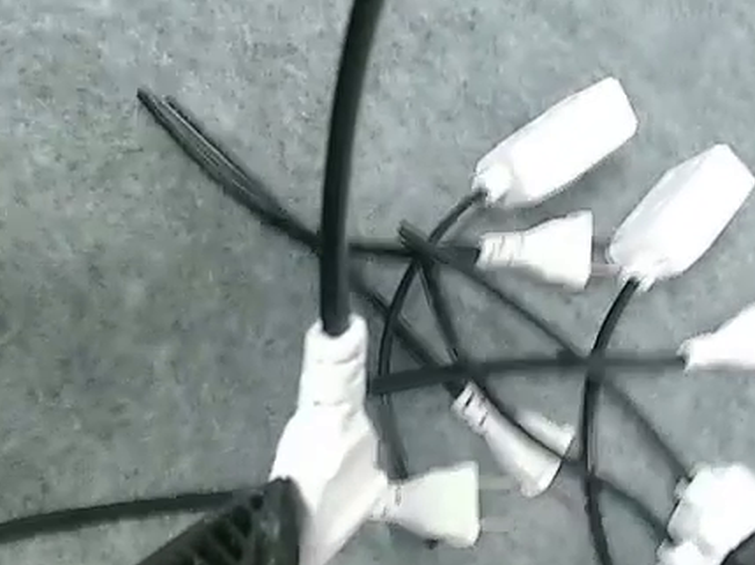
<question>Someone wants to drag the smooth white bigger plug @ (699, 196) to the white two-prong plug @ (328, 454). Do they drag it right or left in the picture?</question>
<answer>Left</answer>
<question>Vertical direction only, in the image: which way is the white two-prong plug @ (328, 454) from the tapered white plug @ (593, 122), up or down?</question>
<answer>Down</answer>
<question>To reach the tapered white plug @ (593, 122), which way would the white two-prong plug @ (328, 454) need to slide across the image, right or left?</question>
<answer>Right</answer>
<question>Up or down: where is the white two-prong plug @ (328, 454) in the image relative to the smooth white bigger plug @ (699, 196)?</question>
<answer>Down</answer>
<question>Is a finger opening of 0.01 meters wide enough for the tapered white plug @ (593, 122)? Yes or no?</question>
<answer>No</answer>
